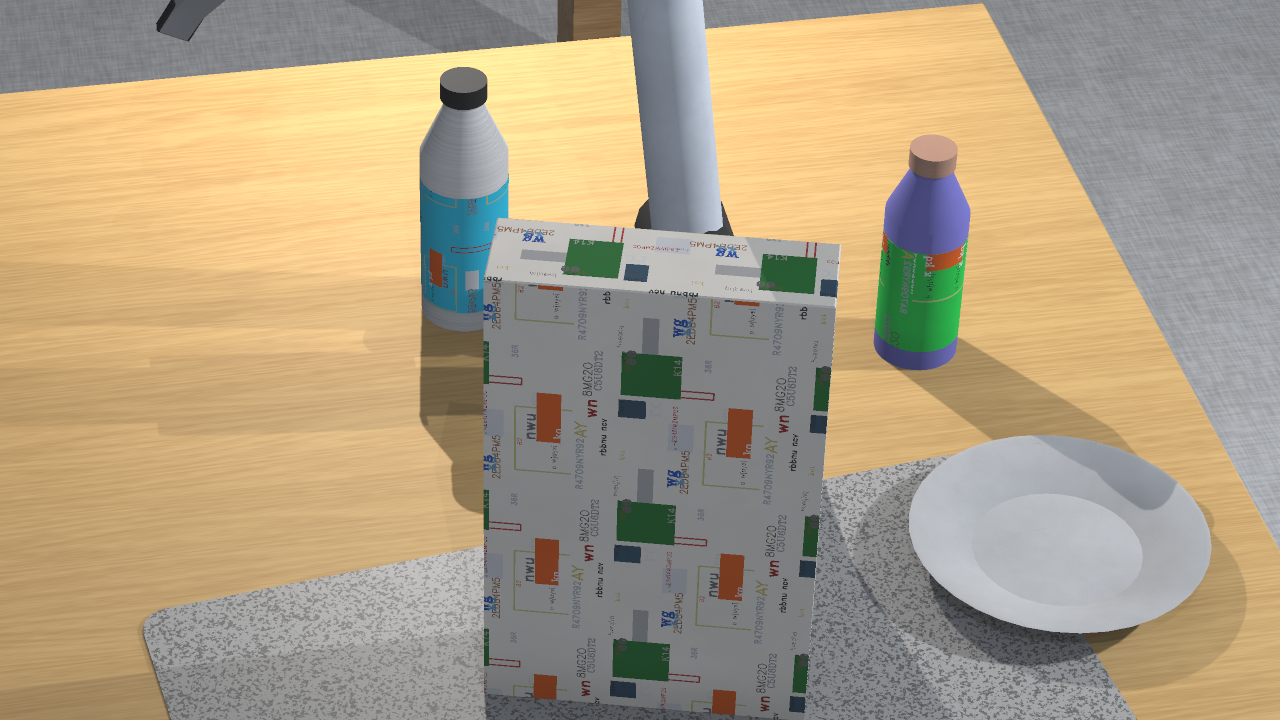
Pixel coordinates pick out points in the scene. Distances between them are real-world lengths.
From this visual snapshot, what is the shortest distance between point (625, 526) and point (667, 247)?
16.7 cm

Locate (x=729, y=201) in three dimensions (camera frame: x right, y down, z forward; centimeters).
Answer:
(6.2, -11.0, 236.5)

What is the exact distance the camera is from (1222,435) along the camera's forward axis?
325.9 cm

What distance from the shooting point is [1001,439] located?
213.5 centimetres

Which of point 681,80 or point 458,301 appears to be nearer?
point 681,80

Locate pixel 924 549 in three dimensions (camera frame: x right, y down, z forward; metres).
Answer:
(0.171, 0.114, 2.053)

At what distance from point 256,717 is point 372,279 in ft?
1.390

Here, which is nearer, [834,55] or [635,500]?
[635,500]

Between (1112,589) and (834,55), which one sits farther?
(834,55)

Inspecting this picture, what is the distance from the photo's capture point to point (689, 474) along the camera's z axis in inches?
72.95

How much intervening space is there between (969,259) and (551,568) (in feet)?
1.736

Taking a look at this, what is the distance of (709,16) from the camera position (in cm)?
382.2

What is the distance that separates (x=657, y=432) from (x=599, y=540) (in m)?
0.085

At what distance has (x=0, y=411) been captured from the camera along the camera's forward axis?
7.095 ft

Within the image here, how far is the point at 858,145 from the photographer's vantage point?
2.423 meters

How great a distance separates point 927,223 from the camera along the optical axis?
215.2 centimetres

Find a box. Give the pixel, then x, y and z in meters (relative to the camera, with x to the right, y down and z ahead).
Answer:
(654,465), at (0.008, 0.057, 1.852)

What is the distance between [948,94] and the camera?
247.8 cm
